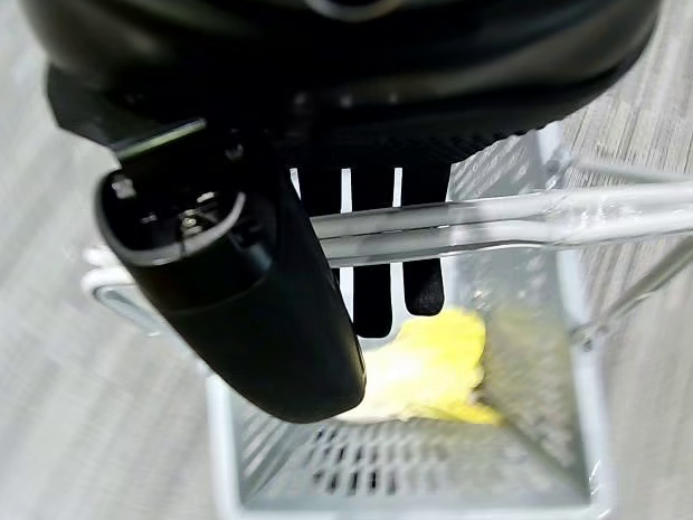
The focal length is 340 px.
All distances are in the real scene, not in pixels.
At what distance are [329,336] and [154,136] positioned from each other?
0.055 meters

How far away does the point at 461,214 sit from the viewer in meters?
0.106

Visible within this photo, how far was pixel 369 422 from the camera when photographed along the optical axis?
358 millimetres

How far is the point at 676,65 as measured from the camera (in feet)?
2.576

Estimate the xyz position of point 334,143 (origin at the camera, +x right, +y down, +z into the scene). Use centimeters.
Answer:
(-0.2, -2.1, 6.2)

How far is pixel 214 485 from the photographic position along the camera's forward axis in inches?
21.69

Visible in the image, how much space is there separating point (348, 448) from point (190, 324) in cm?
30.7

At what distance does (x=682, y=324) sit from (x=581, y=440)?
0.540 metres

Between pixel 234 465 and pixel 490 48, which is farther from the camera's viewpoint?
pixel 234 465

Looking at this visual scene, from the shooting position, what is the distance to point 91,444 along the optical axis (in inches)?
22.99

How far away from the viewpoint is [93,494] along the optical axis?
557 mm

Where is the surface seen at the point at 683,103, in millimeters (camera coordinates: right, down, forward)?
(749, -348, 750)

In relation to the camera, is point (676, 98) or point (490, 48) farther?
point (676, 98)

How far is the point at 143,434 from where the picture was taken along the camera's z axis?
0.584 meters

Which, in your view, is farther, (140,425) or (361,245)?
(140,425)

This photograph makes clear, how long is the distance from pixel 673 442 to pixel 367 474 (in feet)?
1.906

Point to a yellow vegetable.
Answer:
(427, 369)

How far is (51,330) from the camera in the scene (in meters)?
0.657
